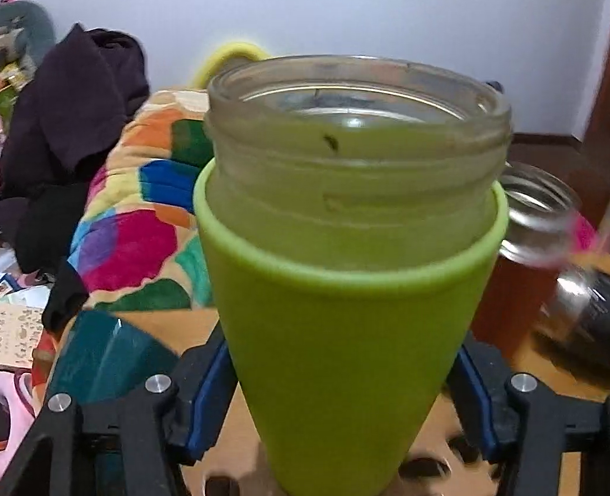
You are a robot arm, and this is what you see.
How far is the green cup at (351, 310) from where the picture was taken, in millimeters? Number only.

53

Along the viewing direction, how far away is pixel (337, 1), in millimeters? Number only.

1303

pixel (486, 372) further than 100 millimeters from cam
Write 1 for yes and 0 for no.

0

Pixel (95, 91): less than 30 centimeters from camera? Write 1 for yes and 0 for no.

0

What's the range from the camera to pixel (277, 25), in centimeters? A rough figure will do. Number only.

135

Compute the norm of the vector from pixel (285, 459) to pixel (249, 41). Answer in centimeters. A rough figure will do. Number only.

162

